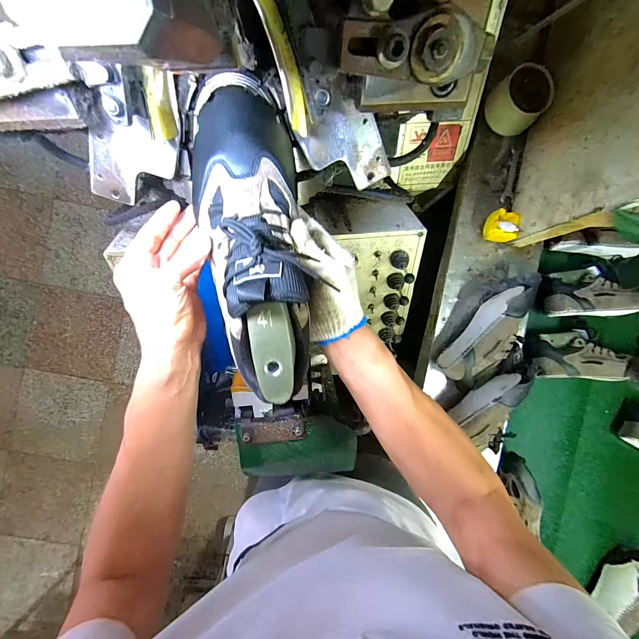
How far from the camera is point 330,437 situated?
0.44 metres

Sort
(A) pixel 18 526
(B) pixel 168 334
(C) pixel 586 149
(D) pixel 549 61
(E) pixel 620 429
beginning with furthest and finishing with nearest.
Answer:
1. (A) pixel 18 526
2. (E) pixel 620 429
3. (D) pixel 549 61
4. (C) pixel 586 149
5. (B) pixel 168 334

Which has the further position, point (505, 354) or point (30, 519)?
point (30, 519)

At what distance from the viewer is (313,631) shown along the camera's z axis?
0.22m

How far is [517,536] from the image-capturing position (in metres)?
0.29

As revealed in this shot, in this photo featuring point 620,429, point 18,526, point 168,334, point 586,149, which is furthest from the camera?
point 18,526

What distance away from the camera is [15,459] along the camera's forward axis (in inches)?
54.17

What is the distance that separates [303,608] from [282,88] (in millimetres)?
473

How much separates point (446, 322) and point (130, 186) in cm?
69.4

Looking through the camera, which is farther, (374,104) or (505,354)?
(505,354)

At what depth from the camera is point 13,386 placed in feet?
4.48

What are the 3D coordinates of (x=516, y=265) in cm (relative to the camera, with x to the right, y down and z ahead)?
(49.0, -13.5, 75.2)

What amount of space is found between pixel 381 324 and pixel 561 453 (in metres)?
0.62

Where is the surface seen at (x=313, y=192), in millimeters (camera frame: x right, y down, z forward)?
(-9, -170, 406)

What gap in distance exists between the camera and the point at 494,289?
0.76 metres

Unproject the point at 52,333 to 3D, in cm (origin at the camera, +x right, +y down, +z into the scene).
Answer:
(-117.4, 6.1, 133.0)

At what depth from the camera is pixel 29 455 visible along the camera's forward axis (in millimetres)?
1374

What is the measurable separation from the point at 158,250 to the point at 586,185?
2.318ft

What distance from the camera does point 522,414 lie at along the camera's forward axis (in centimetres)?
85.0

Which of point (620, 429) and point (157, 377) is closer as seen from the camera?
point (157, 377)

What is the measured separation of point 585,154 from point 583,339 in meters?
0.44

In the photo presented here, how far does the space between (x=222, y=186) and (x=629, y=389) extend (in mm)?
1107

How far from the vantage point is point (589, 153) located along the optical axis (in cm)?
54.9
